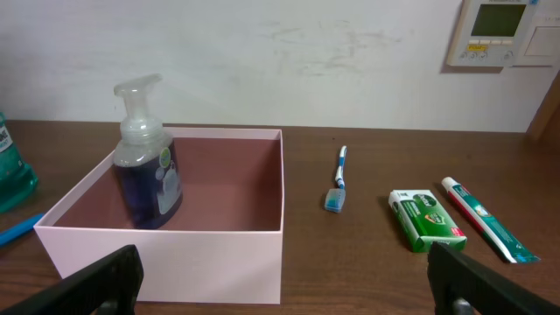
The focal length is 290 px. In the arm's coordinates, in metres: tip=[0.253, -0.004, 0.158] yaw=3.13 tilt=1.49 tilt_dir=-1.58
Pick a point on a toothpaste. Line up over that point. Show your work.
Toothpaste: pixel (516, 254)
Spot straight below the gripper: below the image
Offset right in the image ≈ 0.264 m
Offset up in the image ≈ 0.154 m
Image right, in the arm's axes = (cos(yaw), sin(yaw)) = (cos(3.13), sin(3.13)) = (-1.000, 0.012)
Image up, in the arm's axes = (-sin(yaw), cos(yaw)) = (-0.012, -1.000)
Move = offset right * image right + offset up * image up = 0.264 * (-1.000, 0.012) + 0.154 * (-0.012, -1.000) = (-0.266, -0.151) m
Goal = tip + move = (0.253, -0.004) + (-0.266, -0.151) = (-0.013, -0.155) m
Length of the move = sqrt((-0.266)^2 + (-0.151)^2) = 0.306 m
Lined up to begin with (within 0.02 m)? 0.306 >= 0.02, so no
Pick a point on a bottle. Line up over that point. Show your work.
Bottle: pixel (144, 158)
Spot straight below the gripper: below the image
Offset right in the image ≈ -0.139 m
Offset up in the image ≈ 0.191 m
Image right, in the arm's axes = (cos(yaw), sin(yaw)) = (cos(3.13), sin(3.13)) = (-1.000, 0.012)
Image up, in the arm's axes = (-sin(yaw), cos(yaw)) = (-0.012, -1.000)
Move = offset right * image right + offset up * image up = -0.139 * (-1.000, 0.012) + 0.191 * (-0.012, -1.000) = (0.137, -0.193) m
Goal = tip + move = (0.253, -0.004) + (0.137, -0.193) = (0.390, -0.197) m
Length of the move = sqrt(0.137^2 + (-0.193)^2) = 0.237 m
Lined up to begin with (within 0.02 m)? 0.237 >= 0.02, so no
